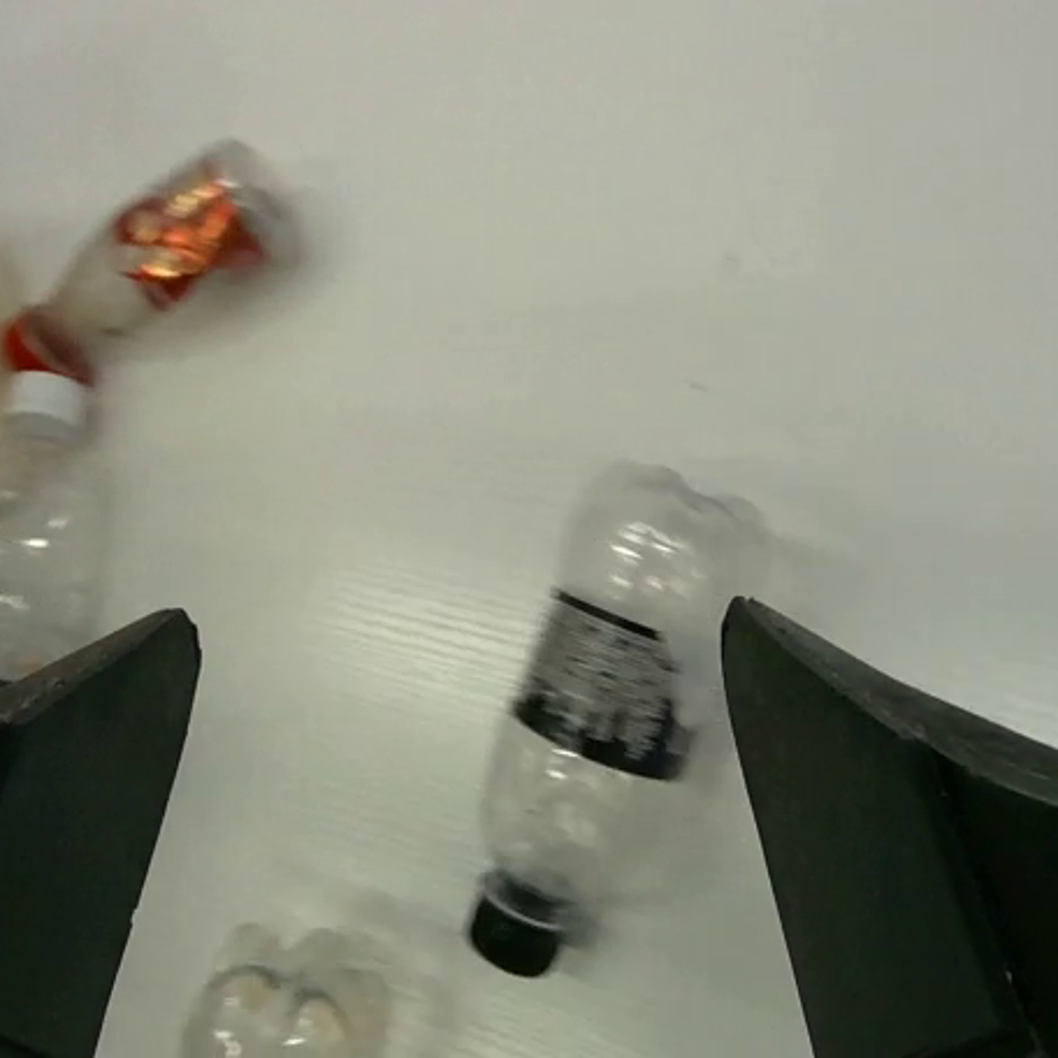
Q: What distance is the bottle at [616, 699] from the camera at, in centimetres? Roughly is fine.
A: 25 centimetres.
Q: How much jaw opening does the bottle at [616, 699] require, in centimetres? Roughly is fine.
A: 5 centimetres.
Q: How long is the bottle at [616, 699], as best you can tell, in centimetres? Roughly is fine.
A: 15 centimetres.
